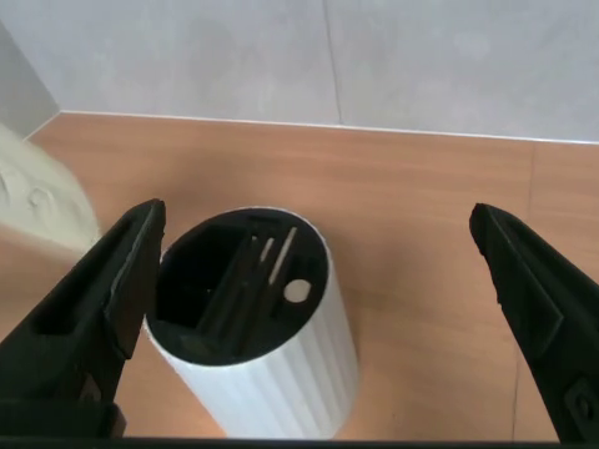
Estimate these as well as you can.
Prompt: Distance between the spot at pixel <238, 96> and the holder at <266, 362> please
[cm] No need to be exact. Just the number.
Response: 62

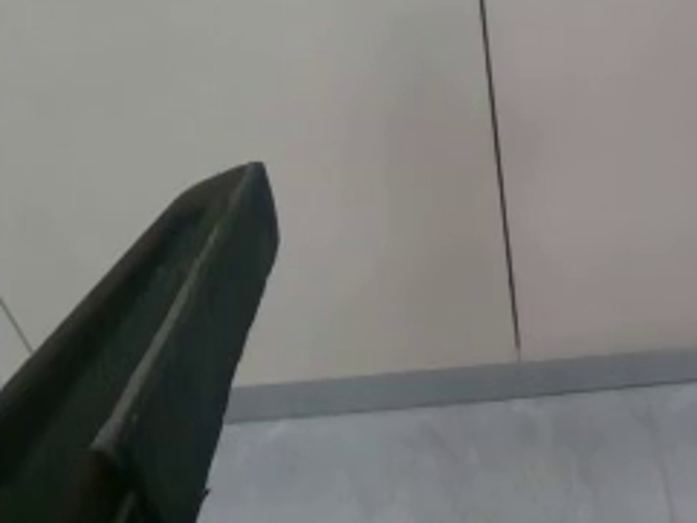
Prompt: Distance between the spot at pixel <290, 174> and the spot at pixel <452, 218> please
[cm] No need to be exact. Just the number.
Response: 13

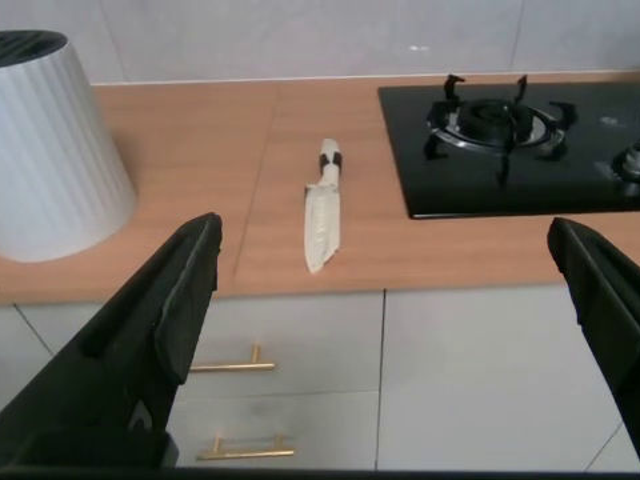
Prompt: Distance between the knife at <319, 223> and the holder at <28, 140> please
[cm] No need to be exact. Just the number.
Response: 28

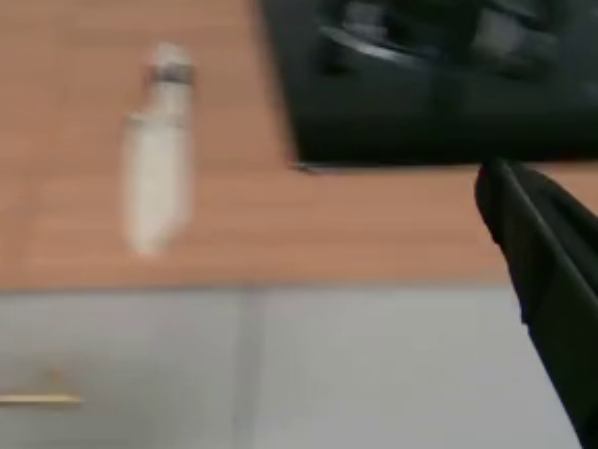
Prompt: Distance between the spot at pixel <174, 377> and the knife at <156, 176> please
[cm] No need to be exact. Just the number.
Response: 16

